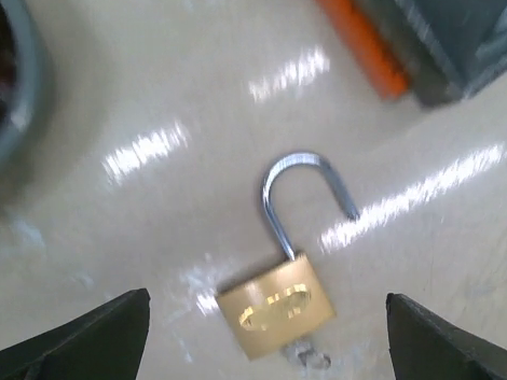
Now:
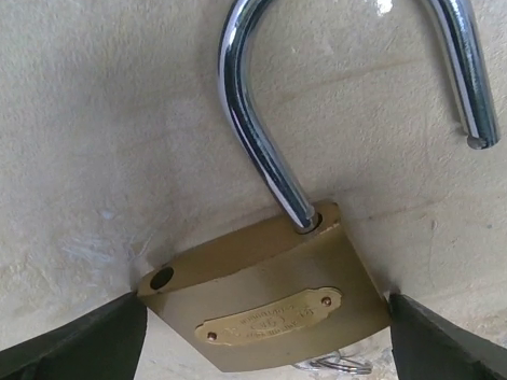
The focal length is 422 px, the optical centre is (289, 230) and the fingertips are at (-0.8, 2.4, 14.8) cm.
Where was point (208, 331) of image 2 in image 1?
[246, 317]
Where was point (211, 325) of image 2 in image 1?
[248, 313]
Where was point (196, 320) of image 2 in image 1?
[241, 309]
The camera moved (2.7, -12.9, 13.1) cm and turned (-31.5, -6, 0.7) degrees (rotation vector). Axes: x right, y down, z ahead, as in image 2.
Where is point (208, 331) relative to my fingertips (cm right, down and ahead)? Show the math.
Match in image 1: (246, 317)
Lens distortion: small
Without the rotation = (246, 317) rotated by (31.5, 6, -0.7) degrees = (290, 78)
Disparity in y = 78 − 331 = -253 px
Pixels from centre = 78 − 230 = -152 px
Depth = (focal length × move down − pixels from centre × move ahead) ÷ disparity = (422 × (-12.9) − (-152) × 13.1) ÷ (-253) = (-5443.8 − (-1991.2)) ÷ (-253) = -3452.6 ÷ (-253) = 13.6 cm
Right of the camera = (x − centre x) × depth ÷ focal length = (208 − 289) × 13.6 ÷ 422 = -2.6 cm
Down from the camera = (y − centre y) × depth ÷ focal length = (331 − 230) × 13.6 ÷ 422 = 3.3 cm
From the fingertips = (right, down, depth) − fingertips = (-2.6, 3.3, 13.6) − (-0.8, 2.4, 14.8) = (-1.8, 0.9, -1.2) cm
Between the fingers? yes
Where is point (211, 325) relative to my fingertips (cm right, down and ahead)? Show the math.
Match in image 1: (248, 313)
Lens distortion: small
Without the rotation = (248, 313) rotated by (31.5, 6, -0.7) degrees = (292, 73)
Disparity in y = 73 − 325 = -252 px
Pixels from centre = 73 − 230 = -157 px
Depth = (focal length × move down − pixels from centre × move ahead) ÷ disparity = (422 × (-12.9) − (-157) × 13.1) ÷ (-252) = (-5443.8 − (-2056.7)) ÷ (-252) = -3387.1 ÷ (-252) = 13.4 cm
Right of the camera = (x − centre x) × depth ÷ focal length = (211 − 289) × 13.4 ÷ 422 = -2.5 cm
Down from the camera = (y − centre y) × depth ÷ focal length = (325 − 230) × 13.4 ÷ 422 = 3.0 cm
From the fingertips = (right, down, depth) − fingertips = (-2.5, 3.0, 13.4) − (-0.8, 2.4, 14.8) = (-1.7, 0.6, -1.4) cm
Between the fingers? yes
